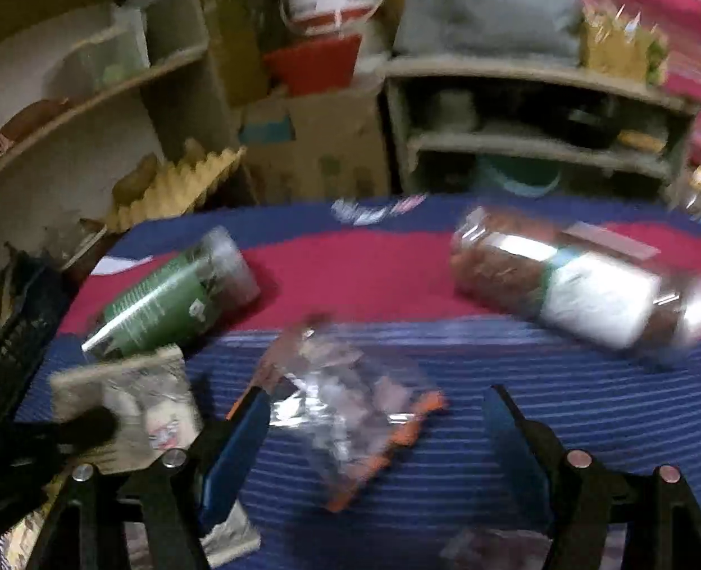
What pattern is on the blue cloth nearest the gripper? Stripes
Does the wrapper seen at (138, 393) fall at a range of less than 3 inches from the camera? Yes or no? No
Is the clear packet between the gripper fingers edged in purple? No, its edge is orange.
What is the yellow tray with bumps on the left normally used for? It looks like an egg tray, which is used to hold eggs.
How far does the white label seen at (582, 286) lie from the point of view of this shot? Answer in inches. 6
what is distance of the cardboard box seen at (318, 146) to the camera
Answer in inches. 28
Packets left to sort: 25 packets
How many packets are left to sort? There are 25 packets left to sort.
